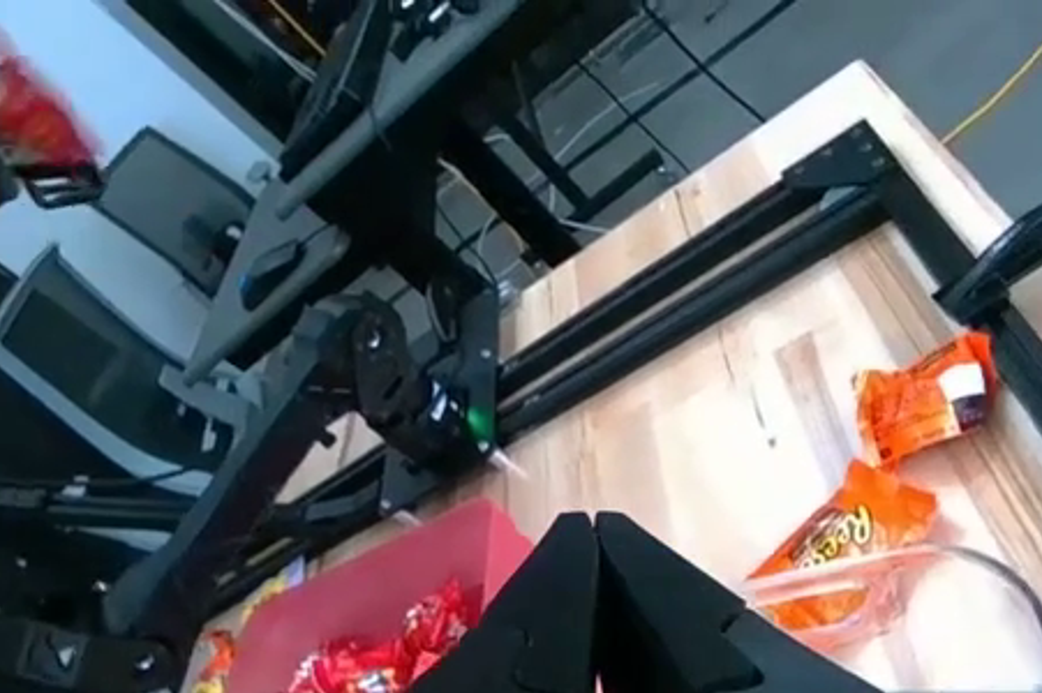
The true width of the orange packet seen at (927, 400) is 0.039 m.
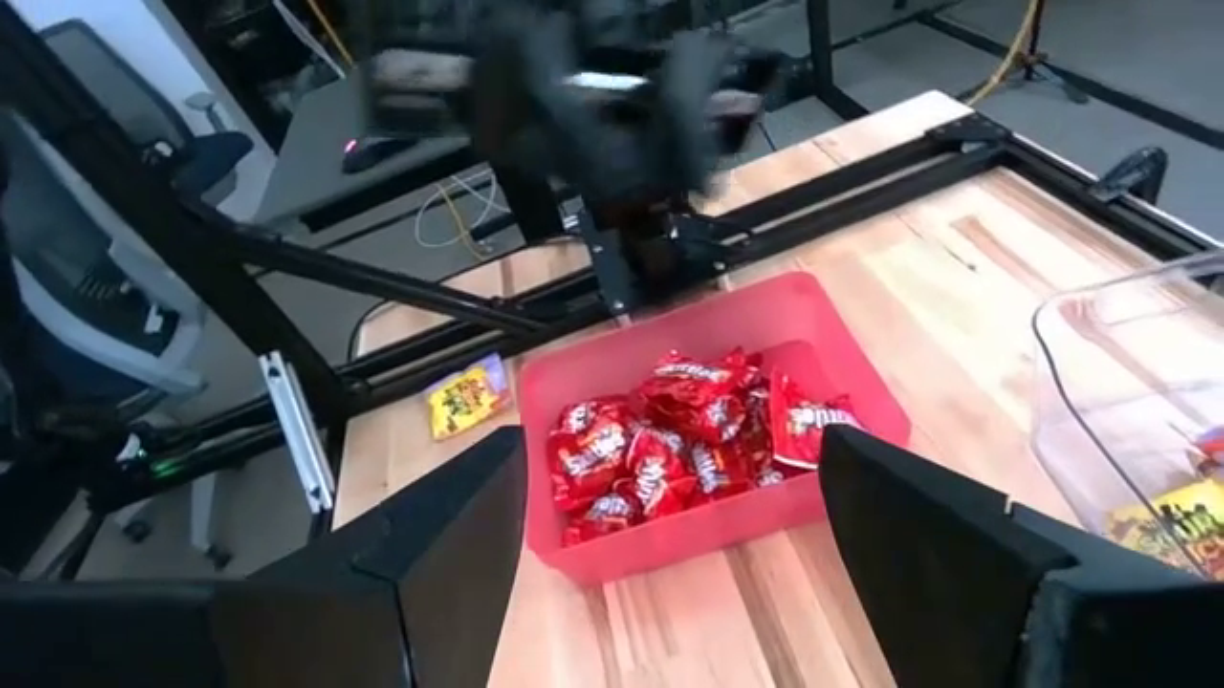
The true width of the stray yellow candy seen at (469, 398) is 0.081 m.
